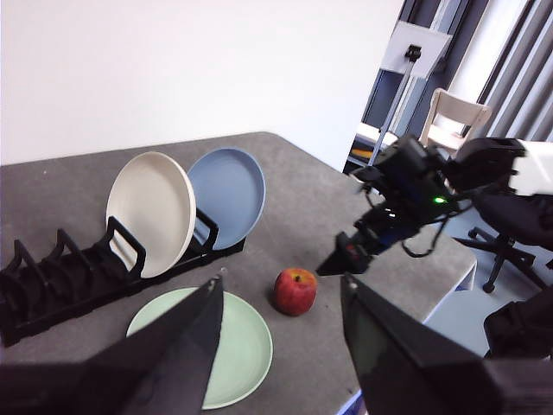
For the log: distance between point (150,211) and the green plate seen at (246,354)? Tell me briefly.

That's roughly 0.281 m.

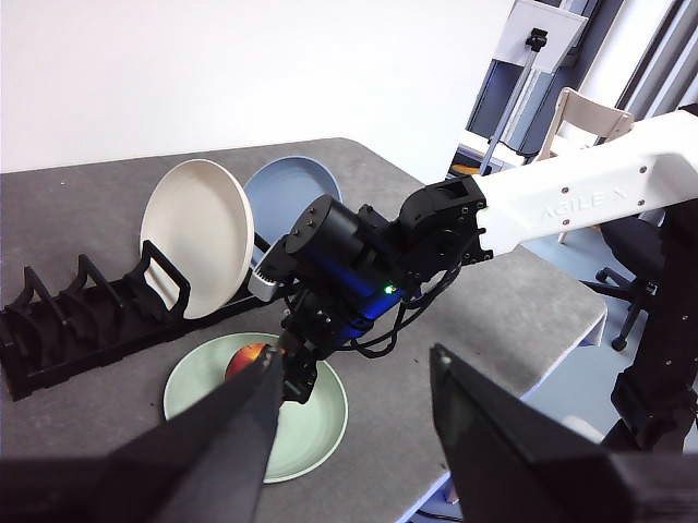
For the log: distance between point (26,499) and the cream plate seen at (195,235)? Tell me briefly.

That's roughly 0.627 m.

